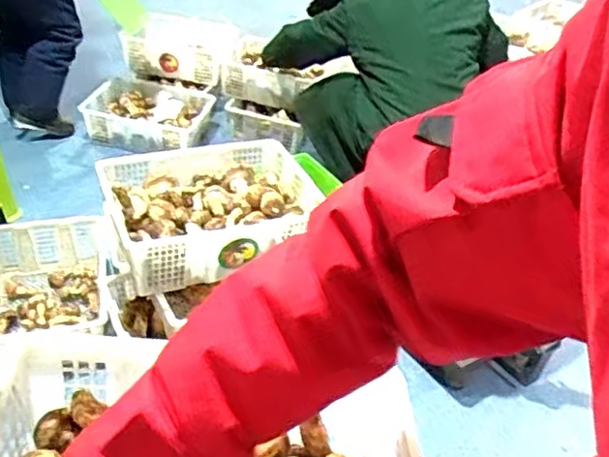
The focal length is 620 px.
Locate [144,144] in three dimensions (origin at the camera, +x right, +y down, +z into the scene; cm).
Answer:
(-57.3, -30.0, 219.8)

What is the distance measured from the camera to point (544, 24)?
260.9cm

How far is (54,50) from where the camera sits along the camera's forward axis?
1919 mm

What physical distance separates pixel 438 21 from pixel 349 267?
1561 millimetres

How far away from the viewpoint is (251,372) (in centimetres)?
37.5

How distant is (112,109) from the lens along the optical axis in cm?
213.9

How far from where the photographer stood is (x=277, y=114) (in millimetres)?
2271

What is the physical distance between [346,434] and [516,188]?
0.381 meters

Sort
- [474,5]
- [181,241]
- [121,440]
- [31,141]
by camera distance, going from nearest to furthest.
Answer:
[121,440] → [181,241] → [474,5] → [31,141]

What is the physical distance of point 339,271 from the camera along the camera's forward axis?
36.7cm

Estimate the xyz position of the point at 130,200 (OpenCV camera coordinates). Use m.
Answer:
(-0.382, -0.060, 1.342)

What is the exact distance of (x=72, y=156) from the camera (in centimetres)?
207.7

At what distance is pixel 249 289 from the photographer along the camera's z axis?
39.0 cm

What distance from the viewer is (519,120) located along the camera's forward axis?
0.289m

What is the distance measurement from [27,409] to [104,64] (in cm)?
244.6

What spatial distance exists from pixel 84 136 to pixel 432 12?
1.216 meters

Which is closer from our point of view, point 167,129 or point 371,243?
point 371,243

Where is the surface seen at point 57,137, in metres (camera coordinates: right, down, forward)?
(-0.855, -0.317, 2.110)

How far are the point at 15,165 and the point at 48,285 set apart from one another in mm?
452

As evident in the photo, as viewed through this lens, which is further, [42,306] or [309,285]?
[42,306]

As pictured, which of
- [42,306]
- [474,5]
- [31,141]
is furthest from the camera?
[31,141]

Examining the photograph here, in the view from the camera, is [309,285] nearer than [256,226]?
Yes

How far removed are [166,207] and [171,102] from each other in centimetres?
95.2
